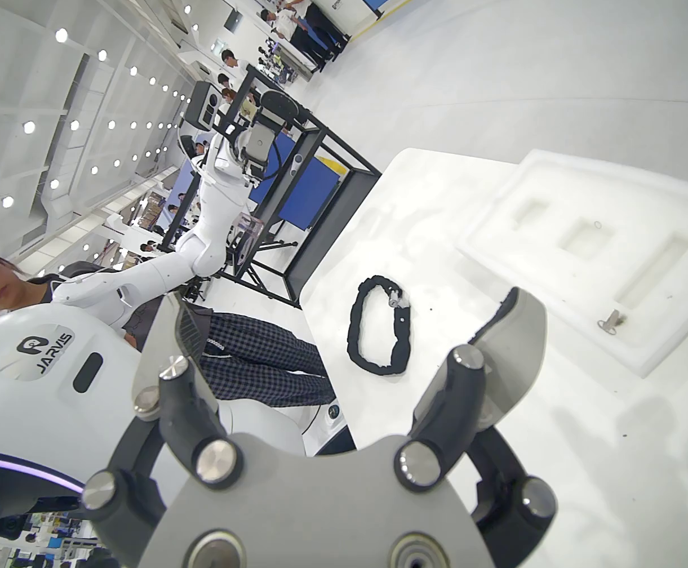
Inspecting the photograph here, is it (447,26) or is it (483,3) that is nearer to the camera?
(483,3)

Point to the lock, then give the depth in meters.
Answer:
[378, 329], 0.615 meters

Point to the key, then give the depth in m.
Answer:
[609,323], 0.293 m

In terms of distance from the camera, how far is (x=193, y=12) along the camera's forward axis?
541.5 centimetres

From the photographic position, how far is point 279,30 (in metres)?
5.012

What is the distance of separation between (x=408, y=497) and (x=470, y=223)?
55.4 centimetres

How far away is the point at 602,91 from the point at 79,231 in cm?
787.1

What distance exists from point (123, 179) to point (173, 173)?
1312 mm

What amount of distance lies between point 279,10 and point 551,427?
749.8cm

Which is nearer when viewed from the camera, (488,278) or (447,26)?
(488,278)

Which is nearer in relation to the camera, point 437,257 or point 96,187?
point 437,257

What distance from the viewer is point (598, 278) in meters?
0.319

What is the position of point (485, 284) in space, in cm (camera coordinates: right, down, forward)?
(23.8, 0.3, 46.3)

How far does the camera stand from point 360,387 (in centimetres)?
58.6

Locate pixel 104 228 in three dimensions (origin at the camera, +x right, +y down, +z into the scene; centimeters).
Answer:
(-524.8, -119.8, 544.5)

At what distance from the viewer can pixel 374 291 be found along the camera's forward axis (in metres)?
0.678

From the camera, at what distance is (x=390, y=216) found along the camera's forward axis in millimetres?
755

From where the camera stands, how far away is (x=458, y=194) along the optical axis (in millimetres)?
586

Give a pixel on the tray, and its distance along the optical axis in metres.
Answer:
(542, 176), 0.413 metres

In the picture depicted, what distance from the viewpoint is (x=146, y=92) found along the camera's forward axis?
18.882 ft
